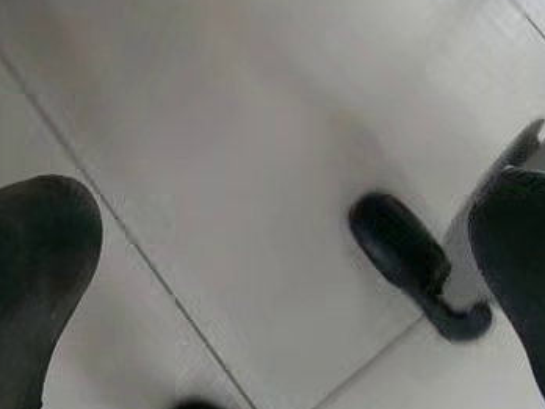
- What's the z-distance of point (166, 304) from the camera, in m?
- 0.645 m
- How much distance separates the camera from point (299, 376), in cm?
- 65.9 cm
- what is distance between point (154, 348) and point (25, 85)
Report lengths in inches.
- 12.3 in
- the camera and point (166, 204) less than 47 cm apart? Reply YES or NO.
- NO
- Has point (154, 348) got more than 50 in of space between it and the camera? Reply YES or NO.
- NO
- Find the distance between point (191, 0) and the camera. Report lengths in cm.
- 77.4 cm
